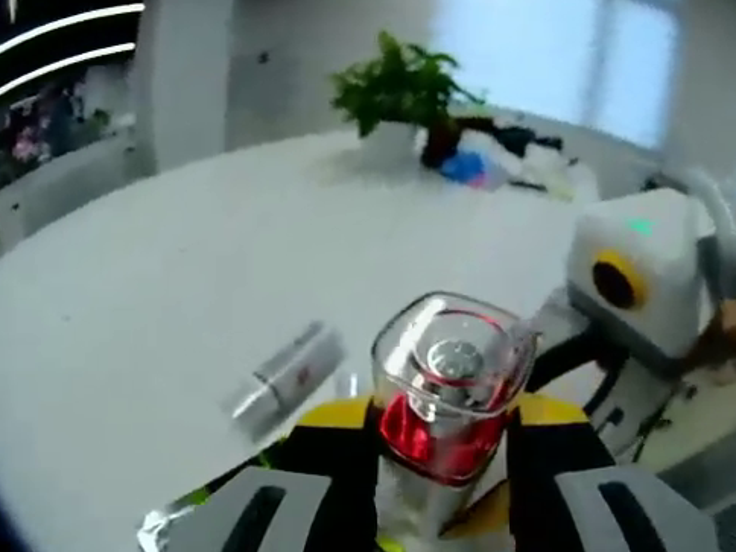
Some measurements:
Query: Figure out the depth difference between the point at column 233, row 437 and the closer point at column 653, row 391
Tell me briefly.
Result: It's 0.12 m farther away.
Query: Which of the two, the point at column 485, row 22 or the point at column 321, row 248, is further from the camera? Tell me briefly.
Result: The farther one is the point at column 485, row 22.
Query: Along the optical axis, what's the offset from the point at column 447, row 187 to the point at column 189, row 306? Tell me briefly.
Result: My estimate is -0.38 m.
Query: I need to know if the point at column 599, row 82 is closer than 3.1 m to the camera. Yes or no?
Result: Yes
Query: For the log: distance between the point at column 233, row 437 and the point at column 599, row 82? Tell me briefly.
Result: Around 2.18 m.
